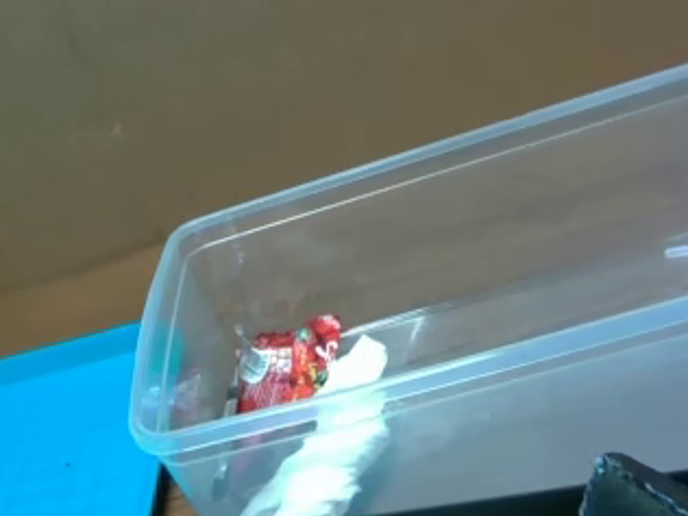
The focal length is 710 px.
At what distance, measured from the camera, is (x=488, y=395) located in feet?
0.862

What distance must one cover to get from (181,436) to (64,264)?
17.39 inches

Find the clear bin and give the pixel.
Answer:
[534, 255]

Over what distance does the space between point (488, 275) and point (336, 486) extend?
8.06 inches

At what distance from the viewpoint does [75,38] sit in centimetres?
54.7

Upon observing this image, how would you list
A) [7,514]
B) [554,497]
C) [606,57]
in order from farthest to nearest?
[606,57], [7,514], [554,497]

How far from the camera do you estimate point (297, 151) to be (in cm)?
61.4

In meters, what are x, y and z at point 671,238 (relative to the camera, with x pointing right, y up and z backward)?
(0.189, 0.012, -0.443)

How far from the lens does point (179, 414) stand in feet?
0.995

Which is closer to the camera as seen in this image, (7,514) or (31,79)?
(7,514)

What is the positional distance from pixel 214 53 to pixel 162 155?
101 mm

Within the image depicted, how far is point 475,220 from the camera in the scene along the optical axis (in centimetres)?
43.1

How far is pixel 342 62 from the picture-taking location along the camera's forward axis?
0.581 meters

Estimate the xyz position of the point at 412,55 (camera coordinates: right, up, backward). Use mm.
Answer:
(54, 166, -585)

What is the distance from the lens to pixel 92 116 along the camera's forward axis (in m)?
0.579

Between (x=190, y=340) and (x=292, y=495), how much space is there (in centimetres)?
10.6

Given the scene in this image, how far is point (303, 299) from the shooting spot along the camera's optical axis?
442 millimetres

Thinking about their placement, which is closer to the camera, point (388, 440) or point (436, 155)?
point (388, 440)
